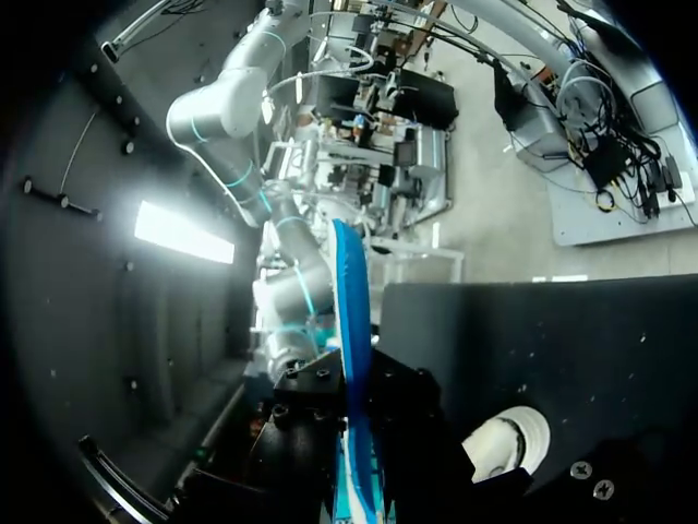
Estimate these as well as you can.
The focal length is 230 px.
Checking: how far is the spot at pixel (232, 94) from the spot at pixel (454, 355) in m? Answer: 0.54 m
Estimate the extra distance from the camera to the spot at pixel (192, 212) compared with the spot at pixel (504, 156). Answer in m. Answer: 1.59 m
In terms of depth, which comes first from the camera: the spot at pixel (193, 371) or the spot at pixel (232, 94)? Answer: The spot at pixel (232, 94)
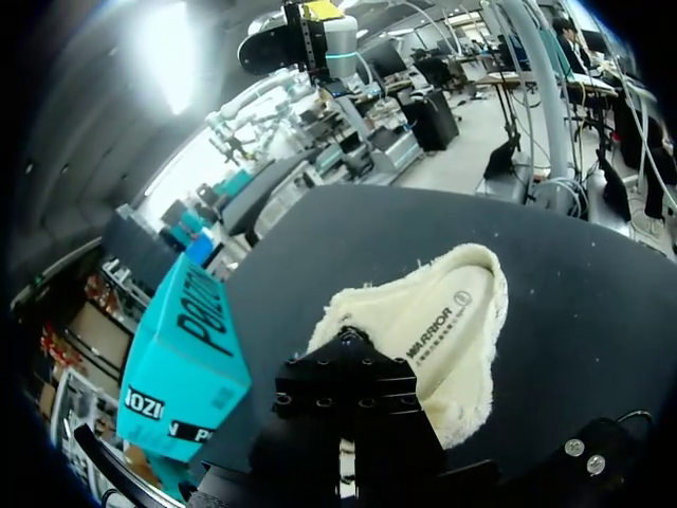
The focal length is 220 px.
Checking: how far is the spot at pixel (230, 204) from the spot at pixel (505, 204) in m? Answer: 2.16 m
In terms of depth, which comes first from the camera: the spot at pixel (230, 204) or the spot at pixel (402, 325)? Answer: The spot at pixel (402, 325)
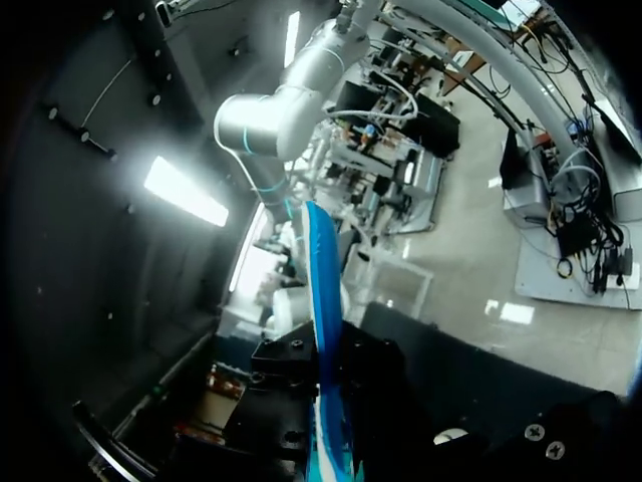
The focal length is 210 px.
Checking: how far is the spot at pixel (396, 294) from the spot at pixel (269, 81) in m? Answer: 4.31 m
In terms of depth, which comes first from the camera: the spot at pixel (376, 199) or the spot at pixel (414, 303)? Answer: The spot at pixel (414, 303)
